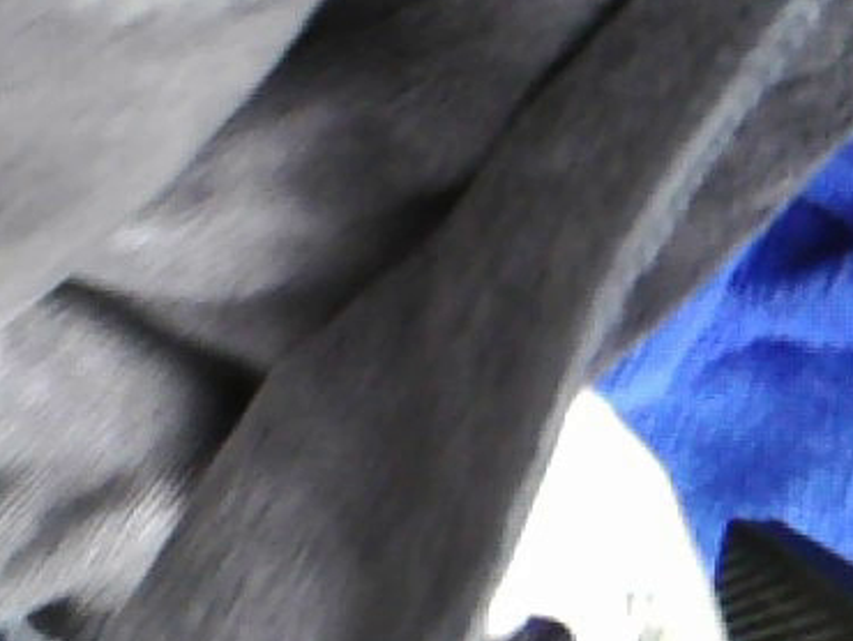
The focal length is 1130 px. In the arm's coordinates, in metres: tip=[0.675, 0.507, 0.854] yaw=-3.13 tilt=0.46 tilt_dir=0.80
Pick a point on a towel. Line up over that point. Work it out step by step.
Towel: pixel (314, 383)
Spot straight below the gripper: (293, 585)
Error right in the picture ≈ -0.007 m
Error up in the picture ≈ 0.003 m
Picture right, in the arm's axes = (cos(yaw), sin(yaw)) = (cos(-3.13), sin(-3.13)) = (-1.000, -0.012)
Picture up, in the arm's axes = (-sin(yaw), cos(yaw)) = (0.012, -1.000)
Move = error right × picture right + error up × picture up = -0.007 × (-1.000, -0.012) + 0.003 × (0.012, -1.000) = (0.007, -0.003) m
Target = tip + move = (0.675, 0.507) + (0.007, -0.003) = (0.682, 0.504) m
Length of the move = √(0.007² + (-0.003)²) = 0.008 m
Lined up before moving (within 0.02 m)? 0.008 < 0.02, so yes
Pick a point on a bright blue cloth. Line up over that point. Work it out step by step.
Bright blue cloth: pixel (844, 360)
Spot straight below the gripper: (293, 585)
Error right in the picture ≈ 0.056 m
Error up in the picture ≈ 0.003 m
Picture right, in the arm's axes = (cos(yaw), sin(yaw)) = (cos(-3.13), sin(-3.13)) = (-1.000, -0.012)
Picture up, in the arm's axes = (-sin(yaw), cos(yaw)) = (0.012, -1.000)
Move = error right × picture right + error up × picture up = 0.056 × (-1.000, -0.012) + 0.003 × (0.012, -1.000) = (-0.056, -0.004) m
Target = tip + move = (0.675, 0.507) + (-0.056, -0.004) = (0.619, 0.503) m
Length of the move = √((-0.056)² + (-0.004)²) = 0.056 m
Lined up before moving (within 0.02 m)? 0.056 ≥ 0.02, so no
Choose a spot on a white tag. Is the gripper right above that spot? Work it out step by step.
White tag: pixel (602, 568)
Spot straight below the gripper: (293, 585)
Error right in the picture ≈ 0.030 m
Error up in the picture ≈ 0.011 m
Picture right, in the arm's axes = (cos(yaw), sin(yaw)) = (cos(-3.13), sin(-3.13)) = (-1.000, -0.012)
Picture up, in the arm's axes = (-sin(yaw), cos(yaw)) = (0.012, -1.000)
Move = error right × picture right + error up × picture up = 0.030 × (-1.000, -0.012) + 0.011 × (0.012, -1.000) = (-0.030, -0.011) m
Target = tip + move = (0.675, 0.507) + (-0.030, -0.011) = (0.645, 0.496) m
Length of the move = √((-0.030)² + (-0.011)²) = 0.032 m
Lined up (within 0.02 m)? 0.032 ≥ 0.02, so no
